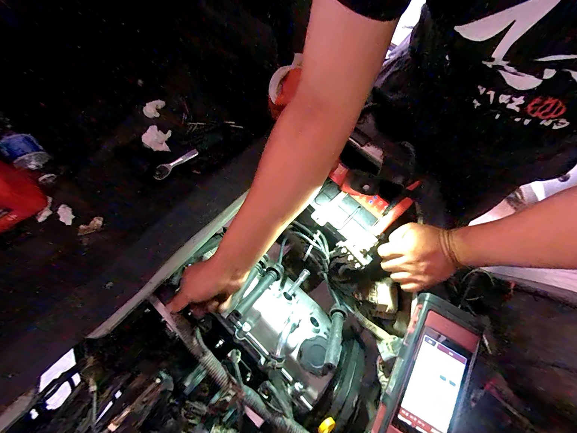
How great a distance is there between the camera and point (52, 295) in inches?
19.54

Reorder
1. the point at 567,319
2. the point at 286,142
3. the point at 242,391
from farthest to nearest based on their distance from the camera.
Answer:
1. the point at 567,319
2. the point at 242,391
3. the point at 286,142

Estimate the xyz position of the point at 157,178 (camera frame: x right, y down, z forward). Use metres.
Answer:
(-0.307, -0.089, 0.567)

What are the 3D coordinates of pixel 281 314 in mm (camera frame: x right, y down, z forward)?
(-14, 206, 513)

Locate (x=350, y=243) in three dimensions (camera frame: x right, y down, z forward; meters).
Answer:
(0.116, 0.051, 0.453)

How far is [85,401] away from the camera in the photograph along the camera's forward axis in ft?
1.280

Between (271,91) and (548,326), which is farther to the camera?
(548,326)

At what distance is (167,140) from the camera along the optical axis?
24.97 inches

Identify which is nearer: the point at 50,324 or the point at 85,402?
the point at 85,402

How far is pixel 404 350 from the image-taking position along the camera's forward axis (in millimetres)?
352

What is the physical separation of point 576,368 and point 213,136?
968mm

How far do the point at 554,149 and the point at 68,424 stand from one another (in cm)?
92.1

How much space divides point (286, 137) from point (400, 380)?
0.362m

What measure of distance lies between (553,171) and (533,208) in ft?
0.906

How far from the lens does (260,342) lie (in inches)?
17.94

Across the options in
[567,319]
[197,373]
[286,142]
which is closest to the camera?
[286,142]

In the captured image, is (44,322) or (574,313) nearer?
(44,322)

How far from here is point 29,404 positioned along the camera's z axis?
350 millimetres

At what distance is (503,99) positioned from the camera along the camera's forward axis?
295 millimetres

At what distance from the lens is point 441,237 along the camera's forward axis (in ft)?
1.274

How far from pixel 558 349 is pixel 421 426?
469mm

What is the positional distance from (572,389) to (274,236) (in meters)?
0.683

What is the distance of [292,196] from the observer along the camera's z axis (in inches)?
13.27
